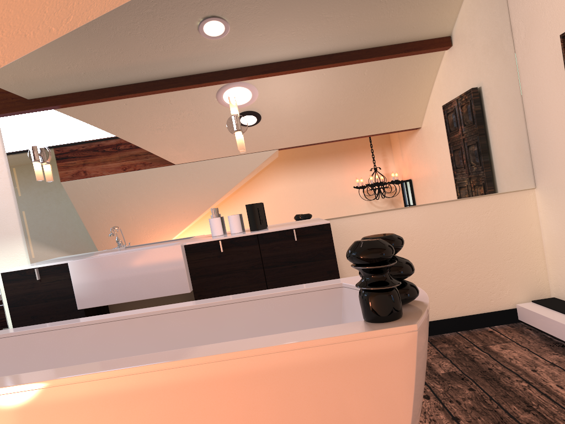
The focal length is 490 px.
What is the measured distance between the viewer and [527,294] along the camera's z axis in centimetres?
315

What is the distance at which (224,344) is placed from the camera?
123 centimetres

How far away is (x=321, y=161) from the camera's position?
10.0 ft

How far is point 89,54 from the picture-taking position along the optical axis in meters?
3.03

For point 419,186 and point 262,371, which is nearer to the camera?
point 262,371

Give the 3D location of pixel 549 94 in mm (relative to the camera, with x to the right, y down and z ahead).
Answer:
(1520, -778, 2780)

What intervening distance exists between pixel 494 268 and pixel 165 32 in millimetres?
2555

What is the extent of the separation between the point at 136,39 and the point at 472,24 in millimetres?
2100

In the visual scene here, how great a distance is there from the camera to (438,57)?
3.06 meters

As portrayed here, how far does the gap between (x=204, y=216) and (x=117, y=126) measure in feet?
2.55

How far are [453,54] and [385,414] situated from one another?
2570 mm

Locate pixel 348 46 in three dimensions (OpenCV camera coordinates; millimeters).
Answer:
(416, -1155, 3056)

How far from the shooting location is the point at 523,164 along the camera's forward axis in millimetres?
3080

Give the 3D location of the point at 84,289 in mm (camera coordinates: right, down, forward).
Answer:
(-1072, 314, 2649)

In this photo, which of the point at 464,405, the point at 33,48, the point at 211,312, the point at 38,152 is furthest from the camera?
the point at 38,152

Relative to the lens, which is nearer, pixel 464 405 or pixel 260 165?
pixel 464 405

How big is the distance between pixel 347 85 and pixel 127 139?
1.42 m

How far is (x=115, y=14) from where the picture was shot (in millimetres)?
3036

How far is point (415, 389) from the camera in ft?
3.87

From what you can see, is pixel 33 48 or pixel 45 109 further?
pixel 45 109

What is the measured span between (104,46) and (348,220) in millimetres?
1868

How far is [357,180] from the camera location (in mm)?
3070

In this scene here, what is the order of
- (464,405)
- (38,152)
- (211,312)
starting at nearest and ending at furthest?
(211,312) → (464,405) → (38,152)
